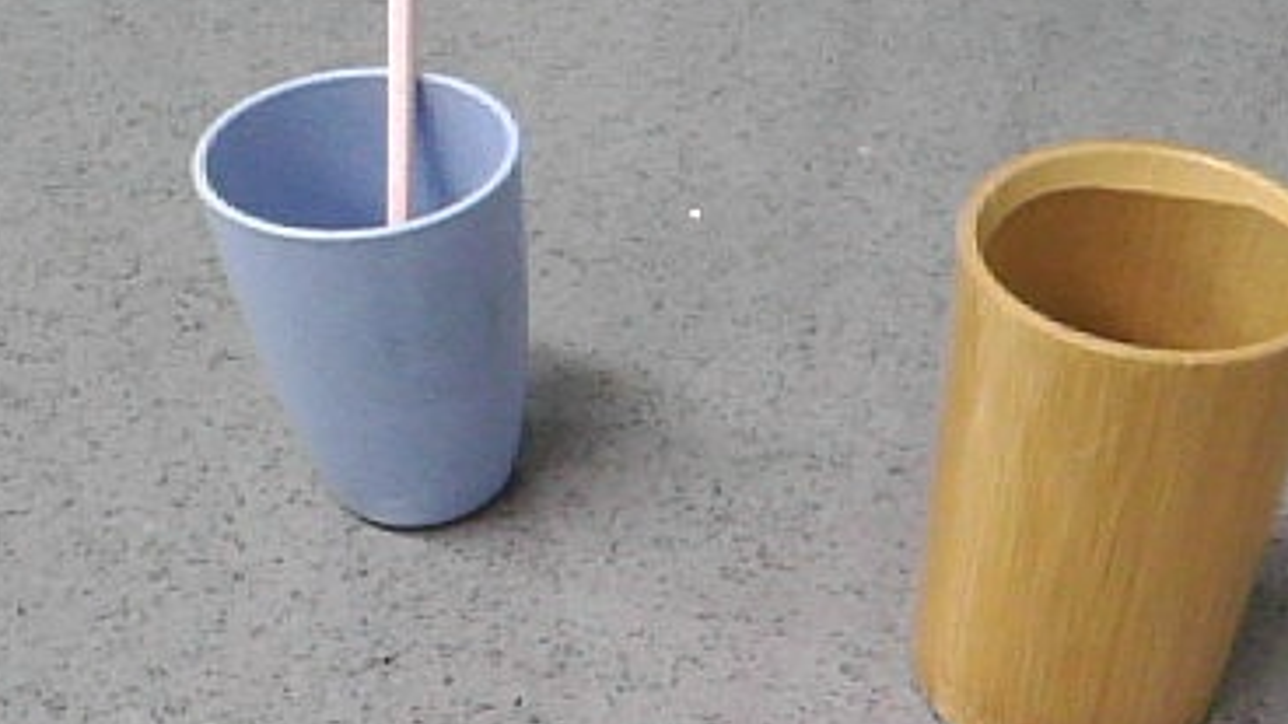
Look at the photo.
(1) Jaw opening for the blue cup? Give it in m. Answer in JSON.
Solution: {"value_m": 0.069}
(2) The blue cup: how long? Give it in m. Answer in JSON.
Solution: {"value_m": 0.118}
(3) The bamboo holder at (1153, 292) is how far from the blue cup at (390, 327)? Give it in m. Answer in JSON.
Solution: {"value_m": 0.184}
